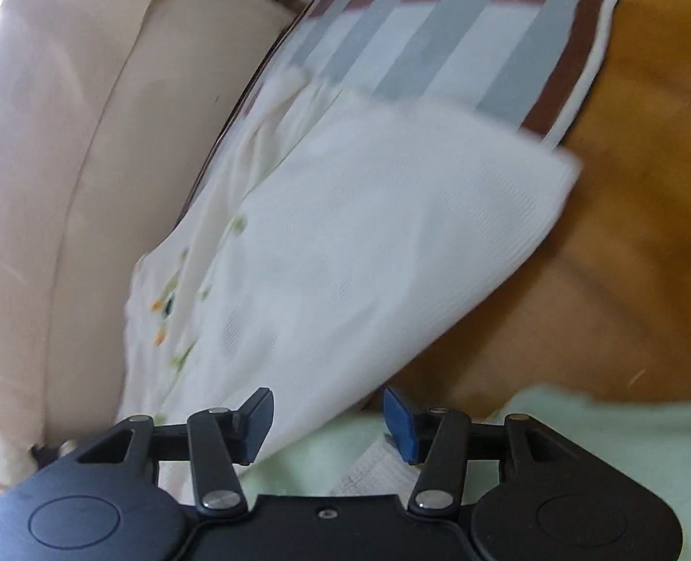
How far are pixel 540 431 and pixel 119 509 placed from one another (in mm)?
96

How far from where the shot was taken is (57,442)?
0.705 m

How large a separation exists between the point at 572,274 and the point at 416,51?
0.758ft

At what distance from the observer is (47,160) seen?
0.448 metres

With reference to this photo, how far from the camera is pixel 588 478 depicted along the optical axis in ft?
0.173

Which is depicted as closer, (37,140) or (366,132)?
(366,132)

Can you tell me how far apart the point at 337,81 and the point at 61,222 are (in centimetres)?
55.8

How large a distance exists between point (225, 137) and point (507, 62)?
0.472 metres

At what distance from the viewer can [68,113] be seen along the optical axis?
0.431m

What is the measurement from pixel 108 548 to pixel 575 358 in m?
0.176

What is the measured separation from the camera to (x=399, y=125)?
24.9cm

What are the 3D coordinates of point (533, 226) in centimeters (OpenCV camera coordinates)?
(9.4, -2.9, 16.2)

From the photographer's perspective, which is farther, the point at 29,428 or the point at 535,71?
the point at 29,428

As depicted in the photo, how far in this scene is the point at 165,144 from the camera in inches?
21.89

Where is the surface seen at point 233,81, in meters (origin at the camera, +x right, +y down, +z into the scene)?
(-0.194, -0.366, 0.554)

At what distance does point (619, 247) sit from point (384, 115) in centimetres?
19.9

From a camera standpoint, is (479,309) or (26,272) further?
(26,272)

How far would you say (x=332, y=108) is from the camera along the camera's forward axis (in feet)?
1.051

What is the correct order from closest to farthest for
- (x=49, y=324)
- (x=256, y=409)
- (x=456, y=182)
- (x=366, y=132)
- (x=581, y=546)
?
1. (x=581, y=546)
2. (x=256, y=409)
3. (x=456, y=182)
4. (x=366, y=132)
5. (x=49, y=324)

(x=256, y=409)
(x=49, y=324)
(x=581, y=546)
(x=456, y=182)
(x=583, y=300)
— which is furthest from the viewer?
(x=49, y=324)

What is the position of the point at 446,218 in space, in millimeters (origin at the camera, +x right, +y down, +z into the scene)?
(56, -35, 192)

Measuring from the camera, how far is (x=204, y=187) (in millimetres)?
493

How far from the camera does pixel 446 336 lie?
7.48 inches
